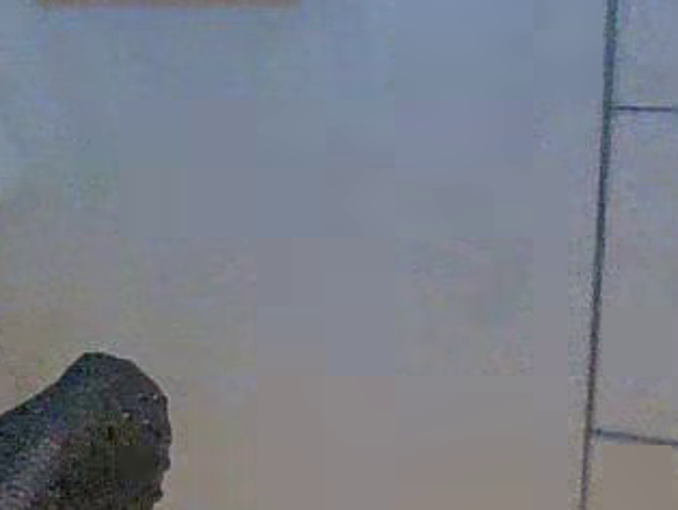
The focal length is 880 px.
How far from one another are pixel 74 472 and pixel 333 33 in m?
0.498

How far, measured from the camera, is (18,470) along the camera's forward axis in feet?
0.243

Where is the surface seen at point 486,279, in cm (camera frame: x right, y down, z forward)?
(10.5, 1.8, 61.6)

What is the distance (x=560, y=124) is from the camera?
535mm

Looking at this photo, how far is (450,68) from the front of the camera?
0.538 metres

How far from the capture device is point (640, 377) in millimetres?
619

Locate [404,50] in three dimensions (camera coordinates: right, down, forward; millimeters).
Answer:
(41, -124, 542)

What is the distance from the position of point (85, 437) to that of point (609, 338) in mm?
571

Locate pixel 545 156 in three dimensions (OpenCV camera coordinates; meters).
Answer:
(0.131, -0.062, 0.550)

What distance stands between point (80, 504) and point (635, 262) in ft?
1.766

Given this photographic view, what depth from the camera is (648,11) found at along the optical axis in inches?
19.02

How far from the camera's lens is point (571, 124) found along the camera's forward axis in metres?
0.533

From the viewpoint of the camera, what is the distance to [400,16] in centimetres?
53.1

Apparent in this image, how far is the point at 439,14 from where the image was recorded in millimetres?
522

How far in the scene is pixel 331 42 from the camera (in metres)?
0.555
